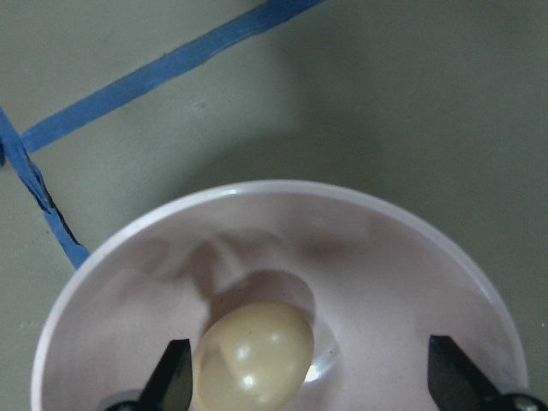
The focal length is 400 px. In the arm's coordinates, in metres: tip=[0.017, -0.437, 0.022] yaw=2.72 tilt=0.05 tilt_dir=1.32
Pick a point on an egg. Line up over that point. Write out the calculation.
Egg: at (252, 360)
Going straight down, the gripper lands at: (307, 349)
Gap right in the image ≈ -0.021 m
Gap up in the image ≈ 0.000 m
Image right, in the arm's axes = (cos(yaw), sin(yaw)) = (cos(2.72), sin(2.72)) = (-0.912, 0.409)
Image up, in the arm's axes = (-sin(yaw), cos(yaw)) = (-0.409, -0.912)
Move = gap right × image right + gap up × image up = -0.021 × (-0.912, 0.409) + 0.000 × (-0.409, -0.912) = (0.019, -0.009) m
Goal = tip + move = (0.017, -0.437) + (0.019, -0.009) = (0.036, -0.446) m
Distance to move = √(0.019² + (-0.009)²) = 0.021 m
Lined up already (within 0.02 m)? 0.021 ≥ 0.02, so no
